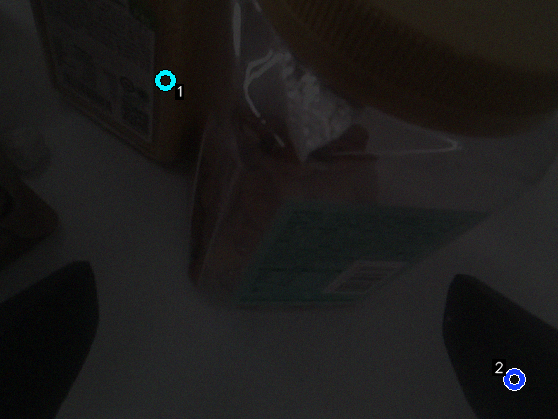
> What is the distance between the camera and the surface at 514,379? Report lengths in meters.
0.092
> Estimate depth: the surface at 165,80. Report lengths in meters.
0.181
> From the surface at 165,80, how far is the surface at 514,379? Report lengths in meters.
0.157
